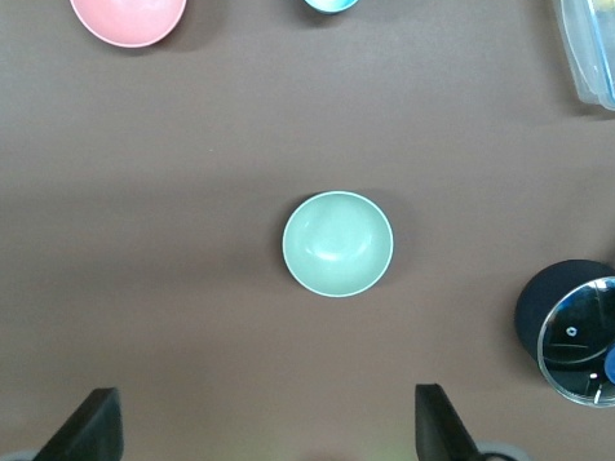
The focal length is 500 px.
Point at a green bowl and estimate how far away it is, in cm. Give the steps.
Pixel: (339, 243)
Opposite edges: (283, 244), (392, 244)
Apparent size = 392 - 283 = 109 px
Real size: about 13.8 cm
Distance from the camera = focal length * real size / apparent size = 500 * 13.8 / 109 = 63.3 cm
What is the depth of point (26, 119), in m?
0.640
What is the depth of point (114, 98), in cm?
63.1
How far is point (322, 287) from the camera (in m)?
0.643
